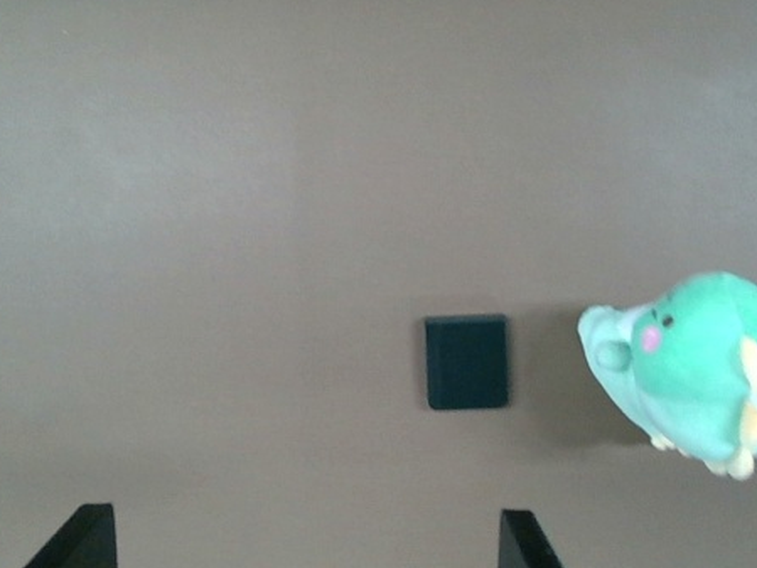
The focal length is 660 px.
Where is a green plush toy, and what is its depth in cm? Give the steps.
Position in the image: (702, 364)
Opposite edges: (675, 287), (732, 476)
Size in pixels = √((732 − 675)² + (476 − 287)²) = 197 px
Actual size ≈ 12.7 cm
Distance = focal length × actual size / size in pixels = 660 × 12.7 / 197 = 42.5 cm
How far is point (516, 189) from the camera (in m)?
0.579
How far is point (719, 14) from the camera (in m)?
0.553
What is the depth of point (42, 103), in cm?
61.2
